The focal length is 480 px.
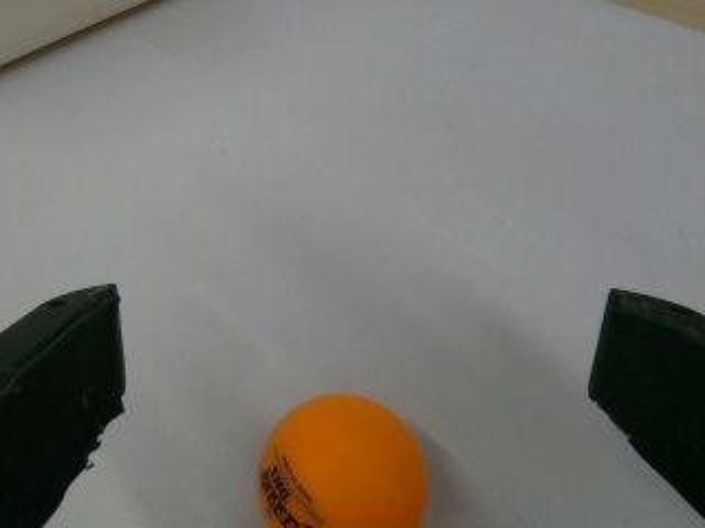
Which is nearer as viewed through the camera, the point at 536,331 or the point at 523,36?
the point at 536,331

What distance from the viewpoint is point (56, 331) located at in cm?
5.9

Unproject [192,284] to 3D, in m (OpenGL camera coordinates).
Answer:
(-0.056, -0.007, -0.165)

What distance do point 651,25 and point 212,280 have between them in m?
0.280

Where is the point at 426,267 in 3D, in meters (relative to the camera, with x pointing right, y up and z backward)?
(0.026, -0.001, -0.175)

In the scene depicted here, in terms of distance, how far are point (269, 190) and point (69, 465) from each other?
145 millimetres

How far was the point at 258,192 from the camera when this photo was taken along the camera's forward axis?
192mm

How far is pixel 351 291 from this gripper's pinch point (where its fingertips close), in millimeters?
55

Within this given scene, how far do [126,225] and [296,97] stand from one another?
0.339ft

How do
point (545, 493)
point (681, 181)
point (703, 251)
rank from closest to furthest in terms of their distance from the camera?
point (545, 493) < point (703, 251) < point (681, 181)

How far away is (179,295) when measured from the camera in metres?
0.162

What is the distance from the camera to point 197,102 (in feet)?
0.740

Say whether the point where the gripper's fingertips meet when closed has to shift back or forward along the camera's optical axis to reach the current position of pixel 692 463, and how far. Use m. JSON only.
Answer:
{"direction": "back", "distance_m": 0.039}

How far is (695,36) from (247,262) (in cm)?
27.3

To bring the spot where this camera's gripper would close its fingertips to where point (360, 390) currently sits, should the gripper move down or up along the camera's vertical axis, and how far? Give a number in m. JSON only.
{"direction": "down", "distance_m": 0.032}

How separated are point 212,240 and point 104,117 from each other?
97mm

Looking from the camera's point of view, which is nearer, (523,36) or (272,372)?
(272,372)

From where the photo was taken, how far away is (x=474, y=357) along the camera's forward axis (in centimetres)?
15.6

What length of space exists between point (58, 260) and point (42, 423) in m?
0.136

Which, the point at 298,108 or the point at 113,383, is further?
the point at 298,108

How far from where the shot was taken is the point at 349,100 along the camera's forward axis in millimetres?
231

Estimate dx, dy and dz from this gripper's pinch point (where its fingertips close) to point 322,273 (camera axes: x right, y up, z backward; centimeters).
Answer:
(-0.9, 0.3, -5.8)

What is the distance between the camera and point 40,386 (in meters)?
0.054

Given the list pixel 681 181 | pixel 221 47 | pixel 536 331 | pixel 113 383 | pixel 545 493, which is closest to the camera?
pixel 113 383

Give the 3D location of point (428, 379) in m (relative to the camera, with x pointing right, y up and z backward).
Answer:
(0.023, -0.036, -0.150)

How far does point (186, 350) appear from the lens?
0.492 ft

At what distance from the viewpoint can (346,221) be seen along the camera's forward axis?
0.186 meters
